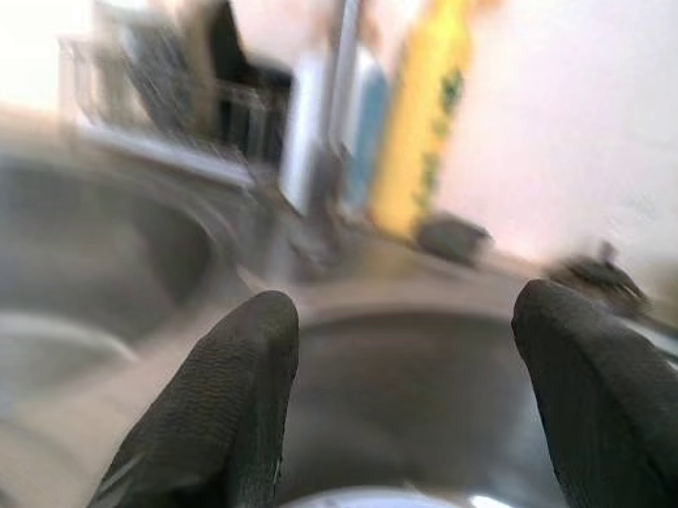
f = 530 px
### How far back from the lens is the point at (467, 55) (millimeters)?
Approximately 413 mm

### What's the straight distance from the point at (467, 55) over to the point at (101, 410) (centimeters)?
Approximately 35.7 cm

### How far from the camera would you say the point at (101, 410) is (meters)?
Approximately 0.204 m

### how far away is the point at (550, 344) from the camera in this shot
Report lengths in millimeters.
Approximately 82 mm

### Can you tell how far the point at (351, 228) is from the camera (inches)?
Approximately 17.0 in

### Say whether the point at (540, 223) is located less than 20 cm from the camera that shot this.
No

